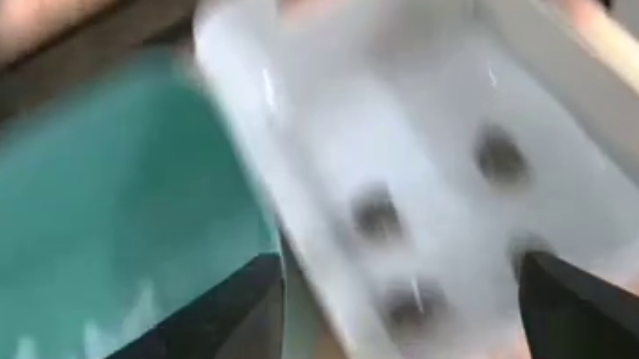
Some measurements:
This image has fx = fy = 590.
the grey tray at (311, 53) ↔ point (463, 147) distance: 90 mm
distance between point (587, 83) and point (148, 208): 223 mm
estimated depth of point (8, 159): 270 mm
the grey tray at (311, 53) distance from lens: 300 mm
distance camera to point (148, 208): 315 mm
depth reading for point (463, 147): 281 mm
